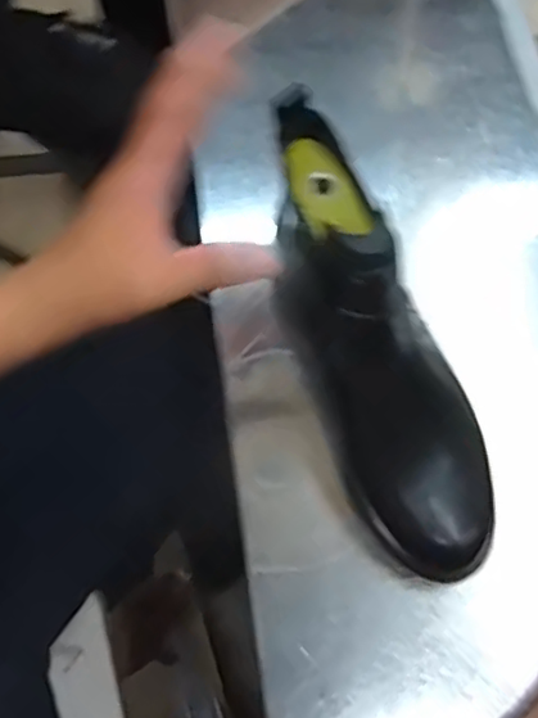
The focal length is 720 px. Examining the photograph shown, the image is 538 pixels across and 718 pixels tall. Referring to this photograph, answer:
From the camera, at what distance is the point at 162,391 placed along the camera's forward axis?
1.839 feet

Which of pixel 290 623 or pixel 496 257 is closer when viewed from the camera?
pixel 290 623

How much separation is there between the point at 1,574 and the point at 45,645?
0.245ft

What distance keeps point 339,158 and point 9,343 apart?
198mm

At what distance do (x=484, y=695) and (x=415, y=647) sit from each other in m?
0.047

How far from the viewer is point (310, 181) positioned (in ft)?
1.277

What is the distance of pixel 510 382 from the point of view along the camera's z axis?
1.615 feet

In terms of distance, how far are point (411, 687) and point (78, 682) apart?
0.292m

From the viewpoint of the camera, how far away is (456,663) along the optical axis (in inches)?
17.00

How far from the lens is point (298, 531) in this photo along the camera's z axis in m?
0.468

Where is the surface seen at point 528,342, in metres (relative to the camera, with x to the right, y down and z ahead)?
(0.186, -0.012, 0.498)

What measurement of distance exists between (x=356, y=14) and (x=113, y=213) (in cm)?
37.7

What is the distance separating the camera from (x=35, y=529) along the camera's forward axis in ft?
1.817

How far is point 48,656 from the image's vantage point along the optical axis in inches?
23.62

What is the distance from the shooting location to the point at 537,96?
1.848 ft

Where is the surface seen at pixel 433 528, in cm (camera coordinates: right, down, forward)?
(9.8, 9.9, 42.3)

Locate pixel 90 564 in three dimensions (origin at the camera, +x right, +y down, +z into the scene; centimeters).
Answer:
(-13.1, 15.4, 58.9)

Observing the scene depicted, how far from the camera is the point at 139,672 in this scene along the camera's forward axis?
84.9 centimetres

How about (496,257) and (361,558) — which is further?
(496,257)

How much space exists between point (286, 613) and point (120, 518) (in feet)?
0.622
